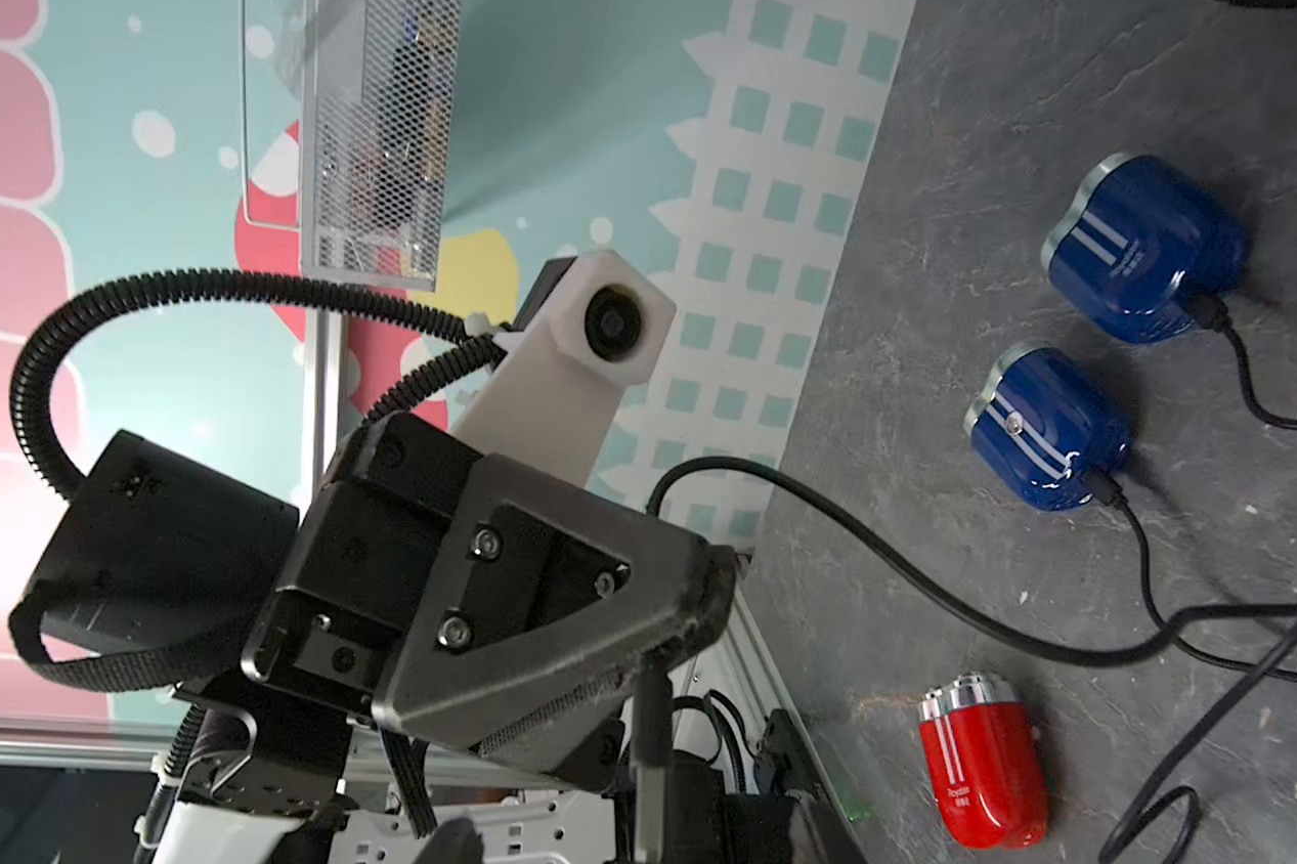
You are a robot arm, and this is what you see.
Is the width of the red electric shaver above 33 millimetres? (yes/no)
Yes.
